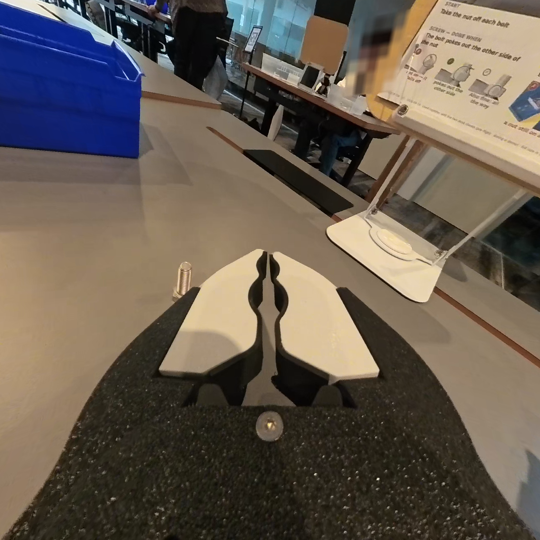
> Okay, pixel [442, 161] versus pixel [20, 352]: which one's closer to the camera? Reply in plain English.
That's pixel [20, 352].
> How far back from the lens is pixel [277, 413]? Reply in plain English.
2.0 inches from the camera.
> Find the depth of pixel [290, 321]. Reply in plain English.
3.1 inches from the camera.
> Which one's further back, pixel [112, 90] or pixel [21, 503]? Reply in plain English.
Farther: pixel [112, 90]
